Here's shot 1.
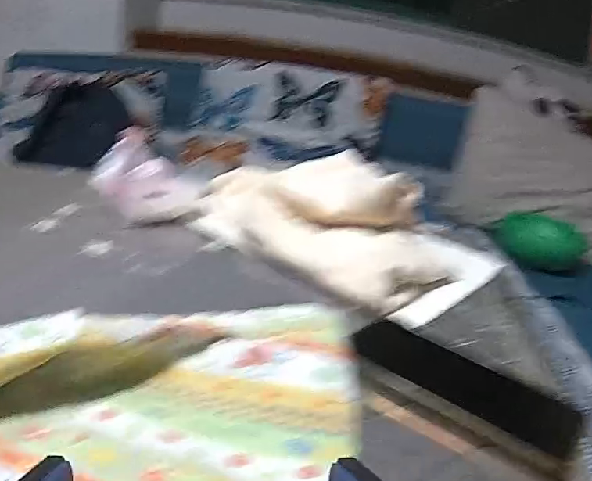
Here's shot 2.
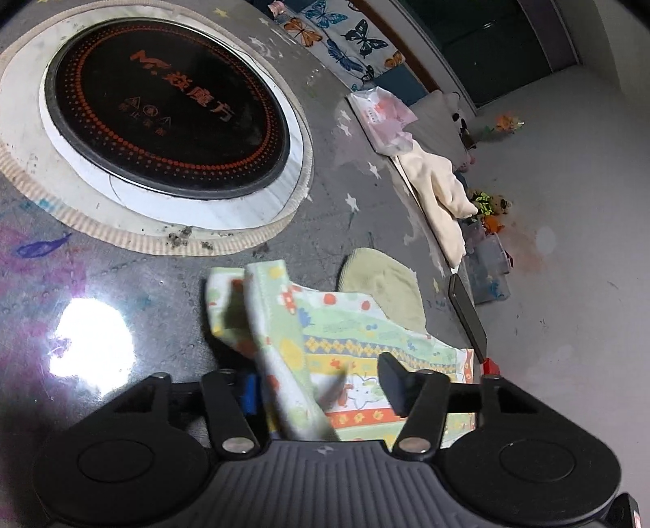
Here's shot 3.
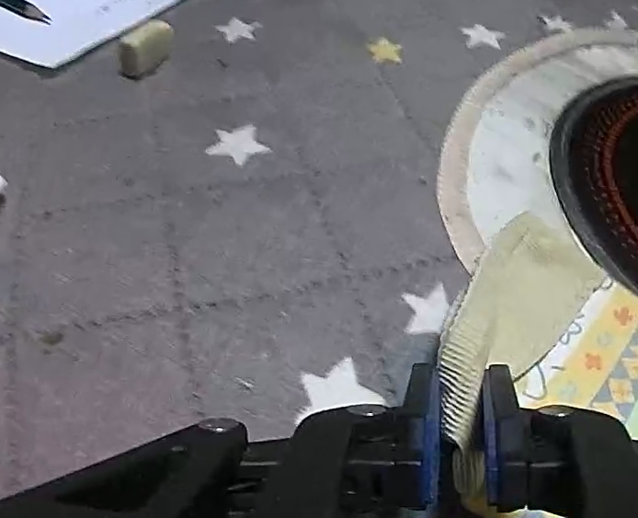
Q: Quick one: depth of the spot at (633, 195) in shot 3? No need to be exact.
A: Its depth is about 0.3 meters.
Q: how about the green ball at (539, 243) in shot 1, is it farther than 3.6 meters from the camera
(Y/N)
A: N
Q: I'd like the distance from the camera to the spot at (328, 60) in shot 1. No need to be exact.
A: 2.2 meters from the camera.
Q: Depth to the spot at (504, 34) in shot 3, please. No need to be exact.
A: Maybe 0.4 meters.
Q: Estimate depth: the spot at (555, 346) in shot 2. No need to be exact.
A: Around 1.2 meters.
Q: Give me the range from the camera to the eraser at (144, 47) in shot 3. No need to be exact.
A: Looks like 0.3 meters.
